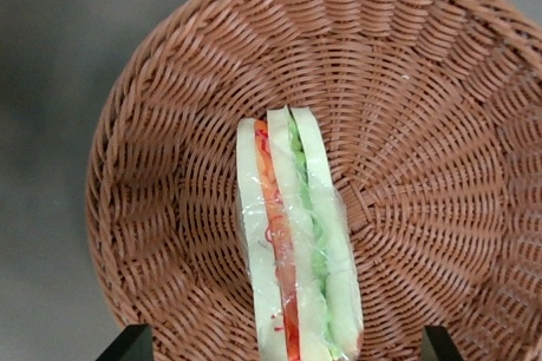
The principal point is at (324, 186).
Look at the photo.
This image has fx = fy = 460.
From the spot where the gripper fingertips meet, where is the sandwich? I want three numbers in centimetres, along the camera axes x right, y up, z forward. Answer: (0.0, 2.2, 5.7)
